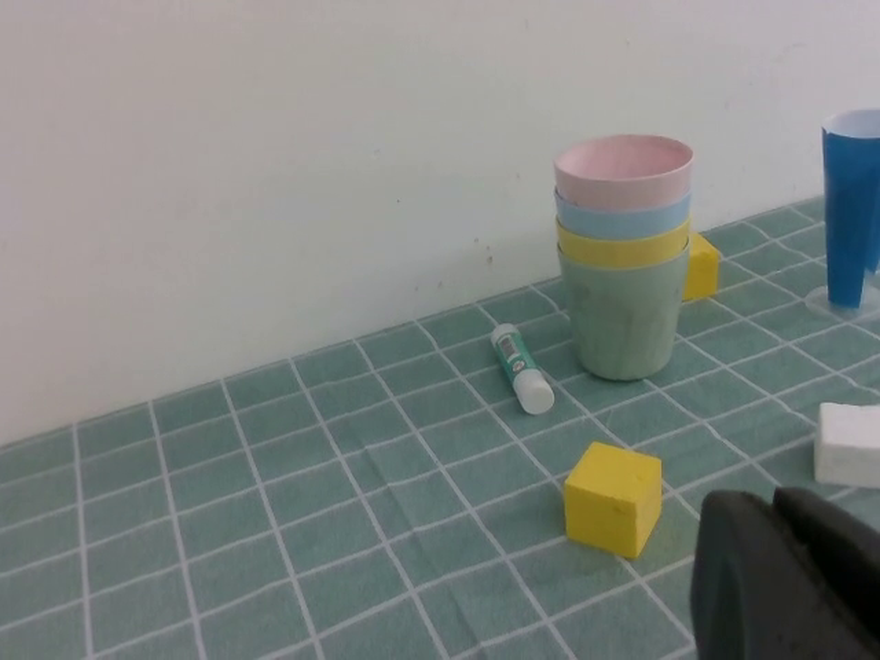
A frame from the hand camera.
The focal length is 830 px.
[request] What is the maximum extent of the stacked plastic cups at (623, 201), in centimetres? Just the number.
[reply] 15.5
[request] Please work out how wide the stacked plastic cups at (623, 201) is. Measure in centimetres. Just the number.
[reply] 7.5
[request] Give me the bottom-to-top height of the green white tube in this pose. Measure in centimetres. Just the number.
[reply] 1.9
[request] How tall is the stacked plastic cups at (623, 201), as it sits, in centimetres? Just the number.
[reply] 14.1
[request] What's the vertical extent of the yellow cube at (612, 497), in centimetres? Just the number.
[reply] 3.8
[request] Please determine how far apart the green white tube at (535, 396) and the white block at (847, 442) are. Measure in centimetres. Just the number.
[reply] 17.4
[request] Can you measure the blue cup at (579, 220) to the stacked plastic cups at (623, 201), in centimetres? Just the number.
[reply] 3.0
